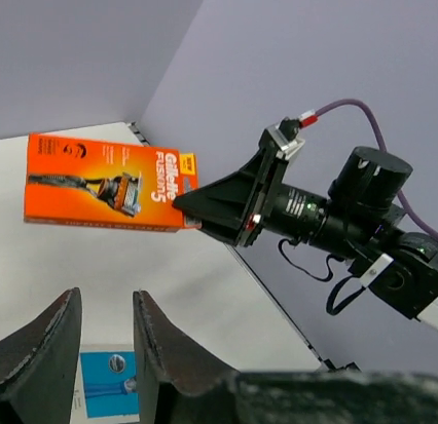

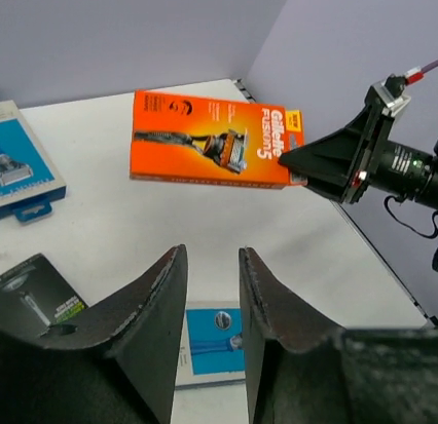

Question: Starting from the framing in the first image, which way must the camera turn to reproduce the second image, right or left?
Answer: left

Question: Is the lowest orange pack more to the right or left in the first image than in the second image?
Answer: left

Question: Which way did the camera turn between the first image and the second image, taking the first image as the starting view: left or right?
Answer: left

